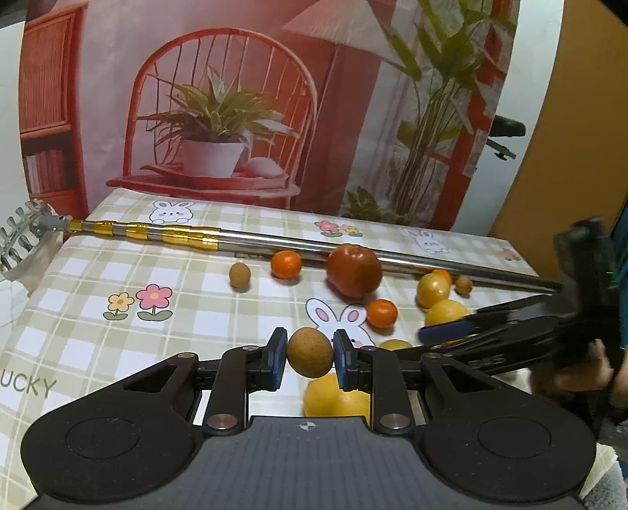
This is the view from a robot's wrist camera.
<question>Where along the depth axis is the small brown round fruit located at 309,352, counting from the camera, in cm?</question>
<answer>About 13.6 cm from the camera.</answer>
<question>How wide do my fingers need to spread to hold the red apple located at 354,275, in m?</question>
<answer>I'd estimate 0.067 m.</answer>
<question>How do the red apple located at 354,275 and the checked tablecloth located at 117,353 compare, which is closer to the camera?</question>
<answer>Pretty sure it's the checked tablecloth.</answer>
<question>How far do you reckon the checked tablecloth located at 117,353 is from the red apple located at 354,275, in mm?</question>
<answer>Around 259 mm, point to point.</answer>
